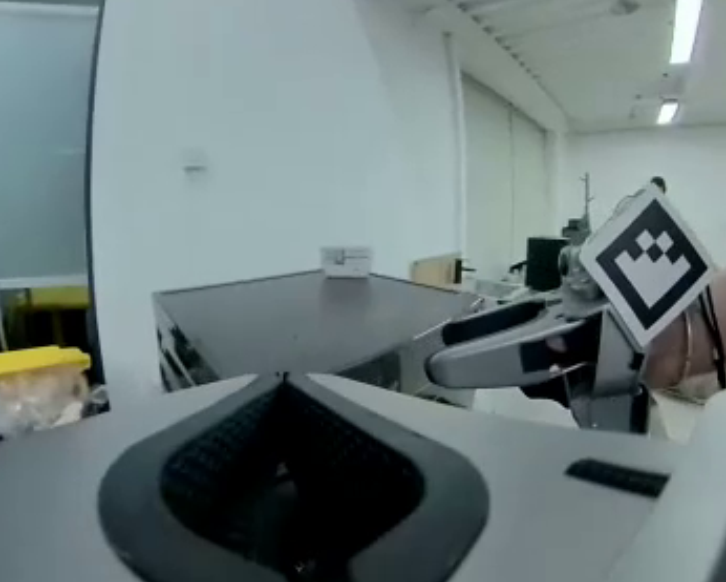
> Need the farther of the spot at pixel (93, 246) and the spot at pixel (471, 139) from the camera.
The spot at pixel (471, 139)
> Work out how far the spot at pixel (521, 188) is from the camera's viewpoint.
3.75 m
> closest to cam between the spot at pixel (554, 246) and the spot at pixel (334, 190)?
The spot at pixel (334, 190)
> What distance is the spot at pixel (78, 97) from the camera at?
0.81 m
